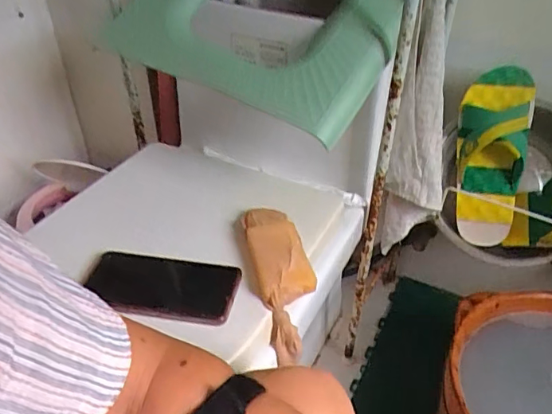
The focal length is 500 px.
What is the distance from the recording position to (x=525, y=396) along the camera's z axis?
74.0cm

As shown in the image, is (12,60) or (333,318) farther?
(333,318)

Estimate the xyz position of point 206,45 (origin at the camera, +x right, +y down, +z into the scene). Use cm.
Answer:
(-10.4, -24.4, 76.8)

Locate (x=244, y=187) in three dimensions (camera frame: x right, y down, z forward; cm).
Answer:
(-4.3, -2.7, 68.7)

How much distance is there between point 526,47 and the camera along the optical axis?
0.903 metres

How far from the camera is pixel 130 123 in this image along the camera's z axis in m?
0.905

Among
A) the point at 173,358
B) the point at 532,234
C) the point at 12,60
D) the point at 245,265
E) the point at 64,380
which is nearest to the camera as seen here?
the point at 64,380

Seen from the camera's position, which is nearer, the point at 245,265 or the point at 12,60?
the point at 245,265

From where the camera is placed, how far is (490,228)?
76.2cm

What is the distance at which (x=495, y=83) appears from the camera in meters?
0.717

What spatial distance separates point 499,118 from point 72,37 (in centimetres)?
70.5

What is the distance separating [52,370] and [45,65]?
2.568ft

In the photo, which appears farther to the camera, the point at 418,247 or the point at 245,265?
the point at 418,247

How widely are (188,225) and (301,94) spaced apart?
234mm

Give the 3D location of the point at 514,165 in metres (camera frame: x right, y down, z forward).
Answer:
(0.364, -0.062, 0.743)

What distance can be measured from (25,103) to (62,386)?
729mm

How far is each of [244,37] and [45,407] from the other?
547 mm

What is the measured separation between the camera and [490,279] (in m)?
1.046

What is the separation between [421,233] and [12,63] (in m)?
0.795

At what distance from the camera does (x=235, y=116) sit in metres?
0.817

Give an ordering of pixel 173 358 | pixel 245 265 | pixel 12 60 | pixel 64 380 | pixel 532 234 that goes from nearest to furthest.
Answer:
pixel 64 380 → pixel 173 358 → pixel 245 265 → pixel 532 234 → pixel 12 60

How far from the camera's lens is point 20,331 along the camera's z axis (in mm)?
239

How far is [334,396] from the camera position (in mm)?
391
